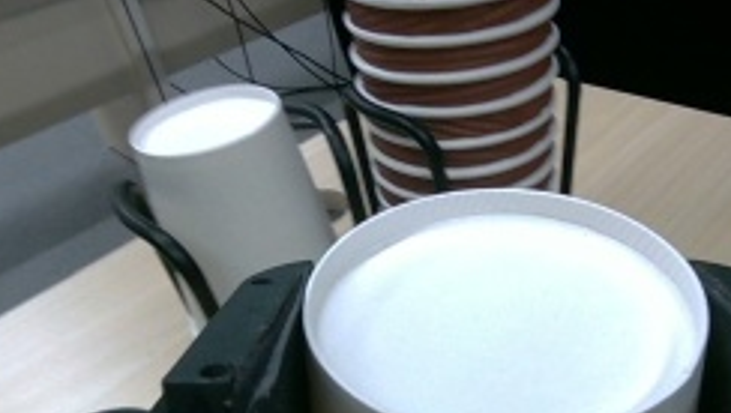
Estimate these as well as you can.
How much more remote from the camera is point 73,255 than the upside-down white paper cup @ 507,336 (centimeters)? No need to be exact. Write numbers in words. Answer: one hundred sixty-two centimetres
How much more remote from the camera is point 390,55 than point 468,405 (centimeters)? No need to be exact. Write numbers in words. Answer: eighteen centimetres
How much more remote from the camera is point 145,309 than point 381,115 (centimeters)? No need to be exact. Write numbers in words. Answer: fourteen centimetres
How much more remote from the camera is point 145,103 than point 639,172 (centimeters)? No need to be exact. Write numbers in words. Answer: one hundred twenty-two centimetres
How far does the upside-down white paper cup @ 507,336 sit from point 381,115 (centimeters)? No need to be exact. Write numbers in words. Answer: nineteen centimetres
